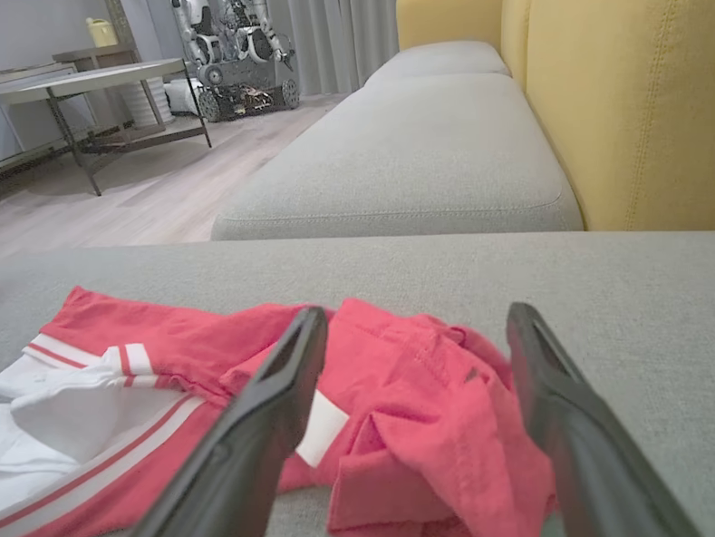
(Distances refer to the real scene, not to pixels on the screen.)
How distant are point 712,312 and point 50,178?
2981 mm

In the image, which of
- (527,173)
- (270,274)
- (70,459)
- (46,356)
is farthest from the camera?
(527,173)

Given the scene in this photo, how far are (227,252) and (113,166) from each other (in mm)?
2388

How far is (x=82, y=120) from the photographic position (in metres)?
2.812

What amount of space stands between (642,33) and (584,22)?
238 mm

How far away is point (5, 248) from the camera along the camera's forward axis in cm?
171.8

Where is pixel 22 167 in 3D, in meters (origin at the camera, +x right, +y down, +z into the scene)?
(-1.925, -0.581, 2.790)

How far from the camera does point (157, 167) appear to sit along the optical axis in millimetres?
2408

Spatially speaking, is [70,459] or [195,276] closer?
[70,459]

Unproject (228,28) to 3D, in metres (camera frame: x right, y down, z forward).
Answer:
(-0.917, -1.730, 3.390)

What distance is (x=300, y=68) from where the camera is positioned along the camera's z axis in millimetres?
3736

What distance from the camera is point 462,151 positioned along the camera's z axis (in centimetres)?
70.8

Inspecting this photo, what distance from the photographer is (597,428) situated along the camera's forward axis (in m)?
0.068

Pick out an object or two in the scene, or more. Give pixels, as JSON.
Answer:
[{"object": "garment", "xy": [174, 329]}]

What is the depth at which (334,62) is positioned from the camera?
11.999 ft

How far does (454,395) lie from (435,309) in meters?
0.153

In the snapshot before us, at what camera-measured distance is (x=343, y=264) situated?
1.367 ft

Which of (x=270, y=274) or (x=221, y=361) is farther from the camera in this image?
(x=270, y=274)
